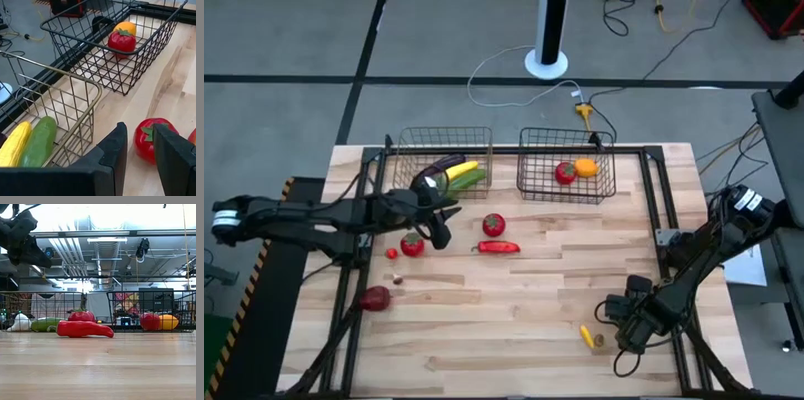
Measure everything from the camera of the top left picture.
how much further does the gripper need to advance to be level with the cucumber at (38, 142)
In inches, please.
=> Along where the gripper points, the separation between its tips and the cucumber at (38, 142) is 5.0 in.
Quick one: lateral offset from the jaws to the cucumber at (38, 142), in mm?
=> Compared with the fingertips, the cucumber at (38, 142) sits off to the side by 137 mm left.
